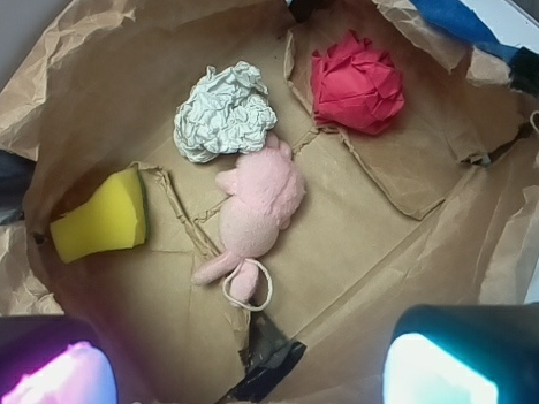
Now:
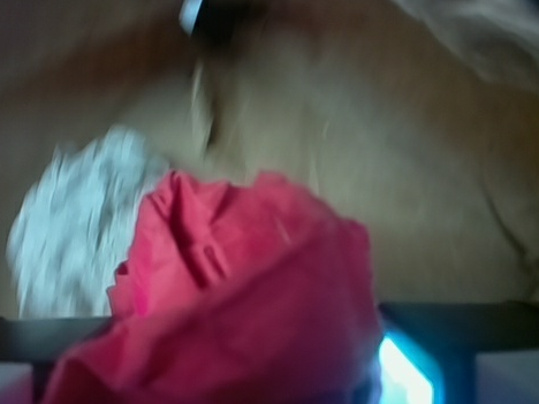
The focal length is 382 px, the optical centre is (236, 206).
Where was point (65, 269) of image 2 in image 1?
[216, 122]
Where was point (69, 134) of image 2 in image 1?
[205, 63]
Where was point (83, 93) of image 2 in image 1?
[218, 40]
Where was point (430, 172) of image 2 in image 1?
[413, 113]
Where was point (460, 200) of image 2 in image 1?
[428, 131]
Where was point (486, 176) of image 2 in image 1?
[445, 119]
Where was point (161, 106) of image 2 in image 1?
[261, 55]
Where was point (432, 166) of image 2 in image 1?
[415, 110]
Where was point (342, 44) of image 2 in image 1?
[375, 32]
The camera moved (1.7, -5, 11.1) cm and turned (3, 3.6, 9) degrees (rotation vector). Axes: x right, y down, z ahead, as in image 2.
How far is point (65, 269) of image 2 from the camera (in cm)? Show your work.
Same point in image 1: (216, 122)
Lens distortion: small
Corrected for the turn = (216, 122) rotated by (-3, -3.6, -9) degrees = (181, 148)
Shift in y = 148 − 269 = -121 px
Pixels from centre = 148 − 206 = -58 px
Depth = (focal length × move down − pixels from centre × move ahead) ÷ shift = (382 × (-5) − (-58) × 11.1) ÷ (-121) = (-1910 − (-643.8)) ÷ (-121) = -1266.2 ÷ (-121) = 10.5 cm
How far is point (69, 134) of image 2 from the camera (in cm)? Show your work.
Same point in image 1: (205, 63)
Lens distortion: small
Corrected for the turn = (205, 63) rotated by (-3, -3.6, -9) degrees = (161, 93)
Shift in x = 161 − 69 = 92 px
Pixels from centre = 161 − 236 = -75 px
Depth = (focal length × move right − pixels from centre × move ahead) ÷ shift = (382 × 1.7 − (-75) × 11.1) ÷ 92 = (649.4 − (-832.5)) ÷ 92 = 1481.9 ÷ 92 = 16.1 cm
